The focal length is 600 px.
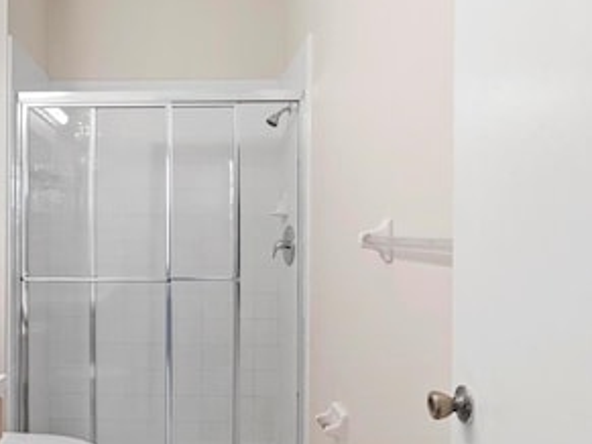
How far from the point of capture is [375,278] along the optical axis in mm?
1817

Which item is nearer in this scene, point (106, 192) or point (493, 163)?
point (493, 163)

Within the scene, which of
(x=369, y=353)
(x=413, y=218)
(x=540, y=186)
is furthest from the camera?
(x=369, y=353)

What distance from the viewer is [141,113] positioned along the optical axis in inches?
115

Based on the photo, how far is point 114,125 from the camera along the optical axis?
2.90 meters

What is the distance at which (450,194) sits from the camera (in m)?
1.34

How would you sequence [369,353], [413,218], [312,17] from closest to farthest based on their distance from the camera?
[413,218], [369,353], [312,17]

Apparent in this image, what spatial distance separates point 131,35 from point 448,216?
247cm

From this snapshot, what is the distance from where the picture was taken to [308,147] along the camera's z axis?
275cm

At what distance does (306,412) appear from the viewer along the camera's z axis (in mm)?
2739

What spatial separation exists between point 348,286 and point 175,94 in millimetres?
1387

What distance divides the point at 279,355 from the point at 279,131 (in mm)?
1111

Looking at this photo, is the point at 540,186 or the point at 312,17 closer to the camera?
the point at 540,186

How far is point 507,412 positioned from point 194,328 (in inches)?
90.2

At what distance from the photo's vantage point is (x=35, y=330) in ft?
8.73

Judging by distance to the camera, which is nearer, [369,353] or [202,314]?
[369,353]

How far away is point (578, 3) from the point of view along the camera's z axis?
714mm

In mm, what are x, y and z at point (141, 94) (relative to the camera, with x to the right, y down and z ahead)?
(-761, -621, 2844)

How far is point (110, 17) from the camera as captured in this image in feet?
10.6

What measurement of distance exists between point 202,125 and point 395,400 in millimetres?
1821

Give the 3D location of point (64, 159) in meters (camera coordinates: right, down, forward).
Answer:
(-1.16, -0.31, 2.81)

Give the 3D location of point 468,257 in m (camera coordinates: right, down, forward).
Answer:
(0.24, 0.05, 0.96)

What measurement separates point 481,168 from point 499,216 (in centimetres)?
8
